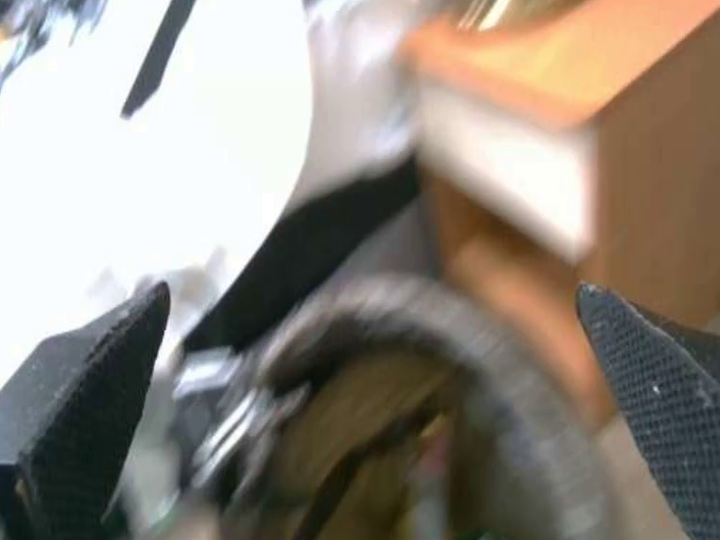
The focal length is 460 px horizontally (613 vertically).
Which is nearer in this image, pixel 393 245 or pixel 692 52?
pixel 692 52

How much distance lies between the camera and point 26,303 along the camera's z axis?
1.911ft

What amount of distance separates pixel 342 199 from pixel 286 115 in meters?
0.21

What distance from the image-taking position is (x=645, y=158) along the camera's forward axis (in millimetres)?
560

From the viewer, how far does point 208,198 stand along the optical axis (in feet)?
2.03

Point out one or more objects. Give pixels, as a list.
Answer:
- bin (531, 445)

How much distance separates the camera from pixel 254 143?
0.61 m

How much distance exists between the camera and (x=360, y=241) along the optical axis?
888 millimetres

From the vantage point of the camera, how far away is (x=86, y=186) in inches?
23.32

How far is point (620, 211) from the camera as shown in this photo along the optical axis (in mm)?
571

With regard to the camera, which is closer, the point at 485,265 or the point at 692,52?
the point at 692,52

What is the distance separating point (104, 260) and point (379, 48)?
0.49m

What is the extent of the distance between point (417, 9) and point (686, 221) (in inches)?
18.20

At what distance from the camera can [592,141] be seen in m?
0.51

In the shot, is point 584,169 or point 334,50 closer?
point 584,169

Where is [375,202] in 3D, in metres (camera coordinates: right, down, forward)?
(0.027, -0.096, 0.882)

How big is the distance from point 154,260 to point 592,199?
1.816ft

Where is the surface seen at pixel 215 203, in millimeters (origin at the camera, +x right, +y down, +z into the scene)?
(-198, -68, 623)
